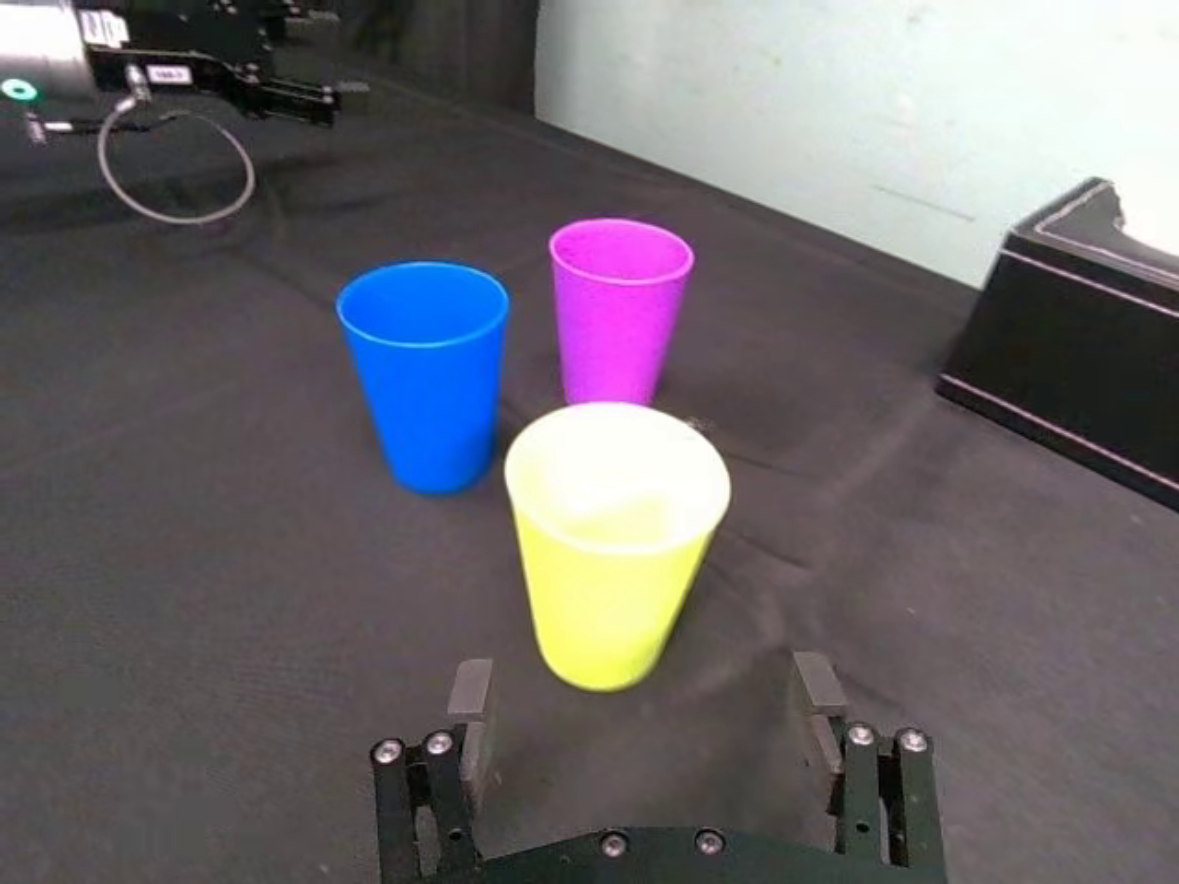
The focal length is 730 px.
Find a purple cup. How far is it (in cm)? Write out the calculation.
Position in the image: (621, 306)
Opposite edges: (557, 312), (677, 312)
Apparent span = 677 − 557 = 120 px
Physical span ≈ 5.3 cm
Distance from the camera = focal length × physical span ÷ apparent span = 730 × 5.3 ÷ 120 = 32.2 cm
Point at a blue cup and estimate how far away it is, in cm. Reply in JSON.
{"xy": [428, 374], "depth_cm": 26.0}
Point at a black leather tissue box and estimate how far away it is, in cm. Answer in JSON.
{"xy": [1087, 336], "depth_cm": 33.2}
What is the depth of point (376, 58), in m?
0.844
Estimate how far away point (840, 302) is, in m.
0.472
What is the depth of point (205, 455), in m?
0.318
